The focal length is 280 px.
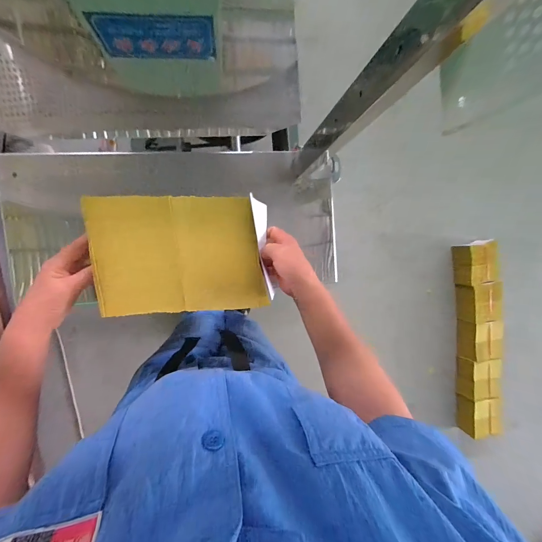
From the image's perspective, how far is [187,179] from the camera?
0.838m

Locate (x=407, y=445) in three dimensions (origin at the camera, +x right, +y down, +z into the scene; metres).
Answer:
(0.144, 0.184, 0.290)

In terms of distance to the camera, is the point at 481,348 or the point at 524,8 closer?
the point at 524,8

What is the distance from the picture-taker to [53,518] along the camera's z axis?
17.3cm

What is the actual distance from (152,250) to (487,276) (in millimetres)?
1520

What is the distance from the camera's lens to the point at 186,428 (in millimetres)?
214

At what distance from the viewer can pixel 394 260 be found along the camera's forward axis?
1.399m

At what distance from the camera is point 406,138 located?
3.499 feet

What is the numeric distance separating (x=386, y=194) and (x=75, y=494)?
1323 mm

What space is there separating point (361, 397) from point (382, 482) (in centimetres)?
19.9

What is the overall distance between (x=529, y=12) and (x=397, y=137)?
31.60 inches

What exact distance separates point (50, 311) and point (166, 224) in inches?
7.42

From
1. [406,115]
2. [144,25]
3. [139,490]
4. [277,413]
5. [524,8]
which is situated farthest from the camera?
[406,115]

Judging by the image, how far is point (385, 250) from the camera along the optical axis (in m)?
1.382

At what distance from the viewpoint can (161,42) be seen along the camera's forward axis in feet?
1.932

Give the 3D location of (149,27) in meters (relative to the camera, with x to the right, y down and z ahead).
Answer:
(-0.246, -0.495, 0.560)

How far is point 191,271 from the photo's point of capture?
0.398 m

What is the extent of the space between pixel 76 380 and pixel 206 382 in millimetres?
1190

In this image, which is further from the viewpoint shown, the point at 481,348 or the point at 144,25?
the point at 481,348

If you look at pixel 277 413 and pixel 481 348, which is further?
pixel 481 348

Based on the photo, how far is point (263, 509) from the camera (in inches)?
7.04

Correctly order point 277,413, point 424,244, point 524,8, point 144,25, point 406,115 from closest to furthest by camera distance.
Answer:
1. point 277,413
2. point 524,8
3. point 144,25
4. point 406,115
5. point 424,244

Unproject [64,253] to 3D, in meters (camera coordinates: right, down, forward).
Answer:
(-0.289, -0.025, 0.387)
